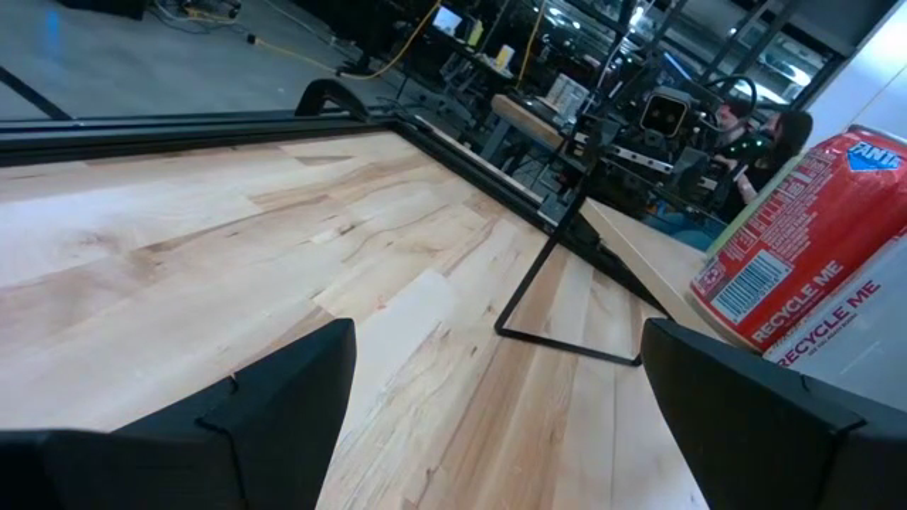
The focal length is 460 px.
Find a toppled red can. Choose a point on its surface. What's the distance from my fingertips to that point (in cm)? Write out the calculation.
Where the fingertips would meet: at (500, 340), depth ≈ 11.0 cm
Toppled red can: at (832, 213), depth ≈ 22.8 cm
Forward = object depth - fingertip depth = 22.8 - 11.0 = 11.8 cm
Right of the fingertips ≈ 17.8 cm
Down from the fingertips ≈ -4.3 cm
Straight-line distance = sqrt(forward^2 + right^2 + down^2) = sqrt(11.8^2 + 17.8^2 + (-4.3)^2) = 21.8 cm
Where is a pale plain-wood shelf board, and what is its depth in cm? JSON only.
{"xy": [193, 254], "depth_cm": 31.0}
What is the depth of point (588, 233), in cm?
75.0
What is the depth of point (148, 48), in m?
2.457
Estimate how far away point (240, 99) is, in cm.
252.6
